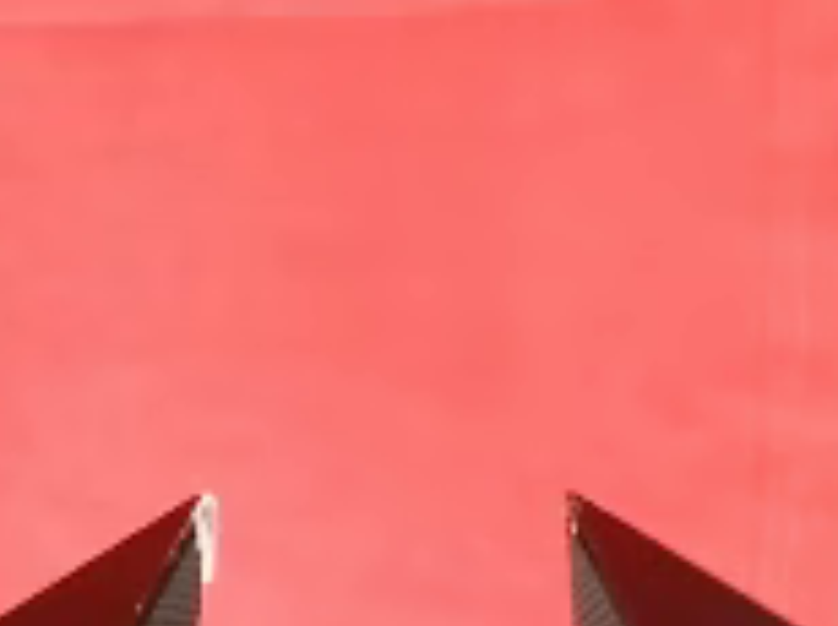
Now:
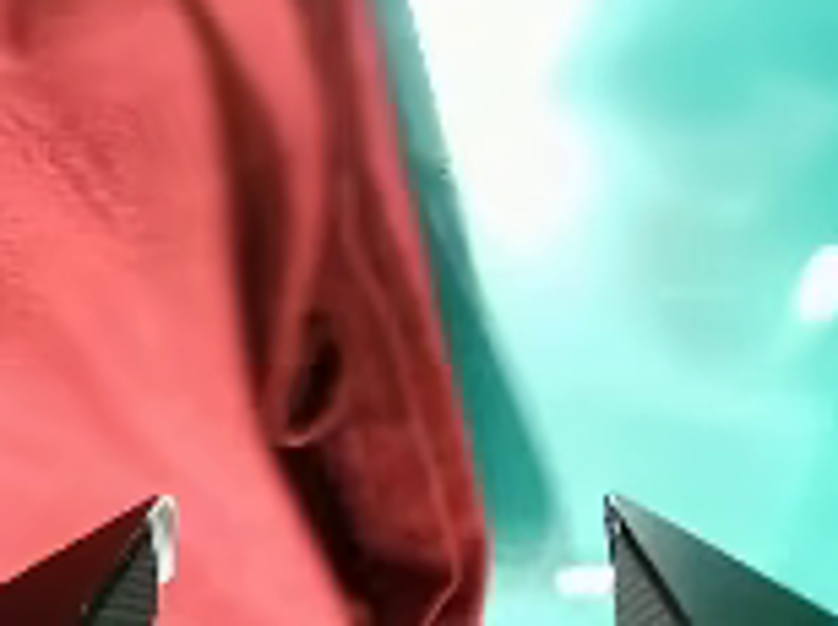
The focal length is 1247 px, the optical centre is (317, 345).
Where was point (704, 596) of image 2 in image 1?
on the gripper
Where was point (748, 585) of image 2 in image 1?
on the gripper
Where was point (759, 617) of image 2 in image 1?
on the gripper
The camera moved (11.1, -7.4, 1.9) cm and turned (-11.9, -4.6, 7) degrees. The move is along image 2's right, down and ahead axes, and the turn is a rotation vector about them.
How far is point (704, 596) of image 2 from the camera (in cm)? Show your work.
Match in image 1: it moves with the camera, so can't triangulate
Depth by eye ≈ 14.1 cm
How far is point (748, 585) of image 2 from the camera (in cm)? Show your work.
Match in image 1: it moves with the camera, so can't triangulate
Depth by eye ≈ 14.0 cm
